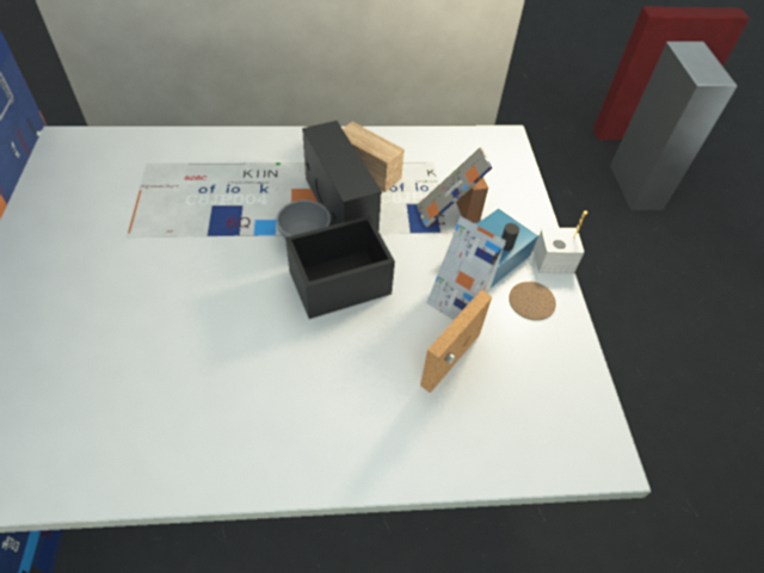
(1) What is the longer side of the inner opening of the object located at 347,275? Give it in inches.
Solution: 5.6
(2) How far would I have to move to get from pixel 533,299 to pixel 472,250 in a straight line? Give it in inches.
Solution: 7.1
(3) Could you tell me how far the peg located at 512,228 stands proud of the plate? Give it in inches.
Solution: 1.8
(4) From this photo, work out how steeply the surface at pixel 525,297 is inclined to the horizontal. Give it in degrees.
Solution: 0
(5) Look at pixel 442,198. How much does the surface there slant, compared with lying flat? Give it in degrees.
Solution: 50
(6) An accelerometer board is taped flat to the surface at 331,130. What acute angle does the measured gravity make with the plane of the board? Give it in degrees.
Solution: 90
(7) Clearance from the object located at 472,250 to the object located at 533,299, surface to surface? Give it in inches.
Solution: 1.7
